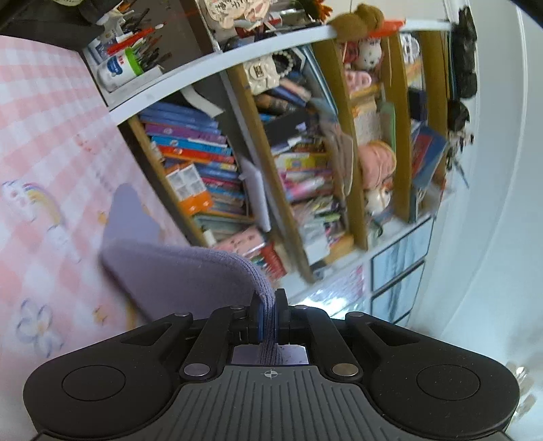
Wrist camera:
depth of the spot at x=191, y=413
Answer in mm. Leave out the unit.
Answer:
43
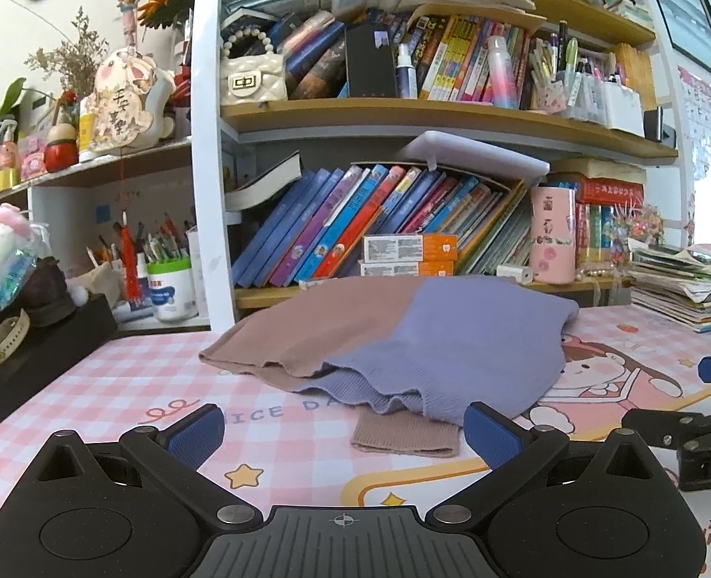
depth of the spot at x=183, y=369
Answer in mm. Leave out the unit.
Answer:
384
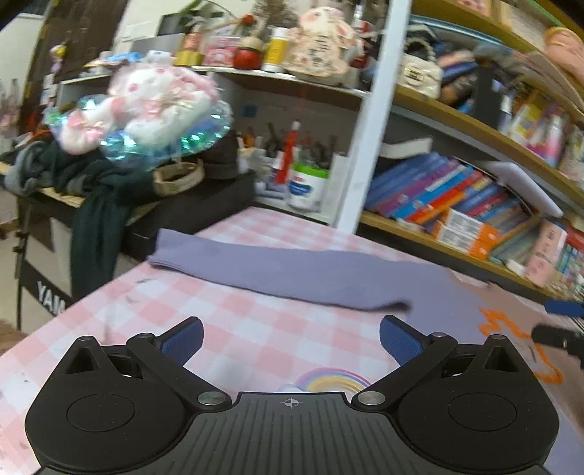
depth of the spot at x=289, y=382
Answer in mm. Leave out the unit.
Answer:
177
